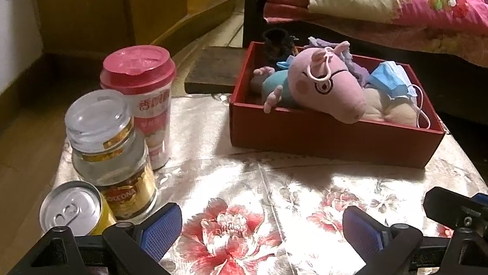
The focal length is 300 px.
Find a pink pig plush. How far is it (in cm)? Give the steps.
Location: (322, 85)
Edge pixels: (313, 47), (333, 117)
Size in the image = sqrt((333 - 313)**2 + (117 - 47)**2) = 73 px
Physical size ~ 7.8 cm
Distance from the camera = focal length * physical size / size in the image = 300 * 7.8 / 73 = 32.1 cm
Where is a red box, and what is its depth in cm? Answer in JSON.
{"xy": [292, 131], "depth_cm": 35.5}
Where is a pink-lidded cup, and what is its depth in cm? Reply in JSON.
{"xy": [143, 72], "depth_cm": 25.1}
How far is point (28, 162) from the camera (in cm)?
62.3
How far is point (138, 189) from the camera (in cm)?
25.4
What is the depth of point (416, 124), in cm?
34.3
